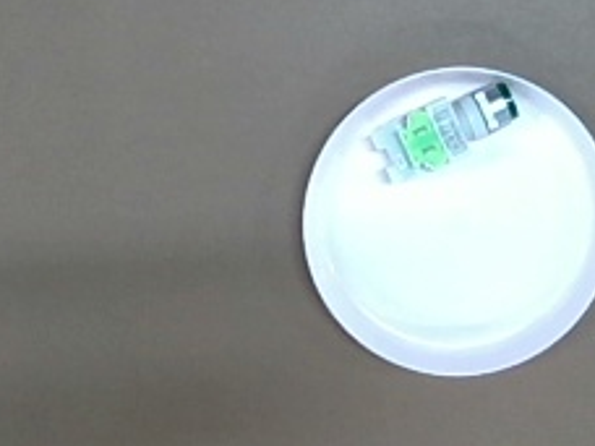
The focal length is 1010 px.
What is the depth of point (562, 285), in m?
0.62
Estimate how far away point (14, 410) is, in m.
0.64
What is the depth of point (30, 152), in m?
0.62
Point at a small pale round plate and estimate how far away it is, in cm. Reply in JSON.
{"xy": [463, 267], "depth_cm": 61.7}
